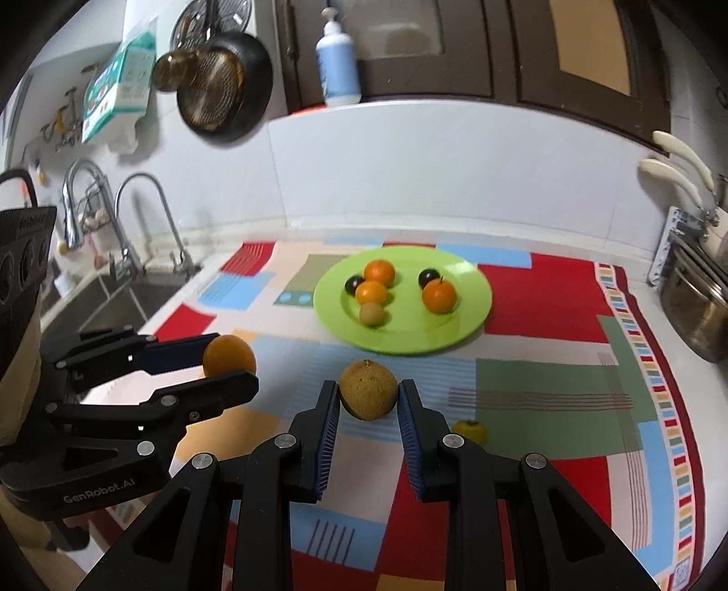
To slide the brownish-yellow round fruit at (367, 386) horizontally in the image until it touches the orange at (226, 353), which way does the brownish-yellow round fruit at (367, 386) move, right or left?
=> left
If the gripper were lined up over the brownish-yellow round fruit at (367, 386) but meant to reach the orange at (226, 353), which way should it shift in the image, right or left?
=> left
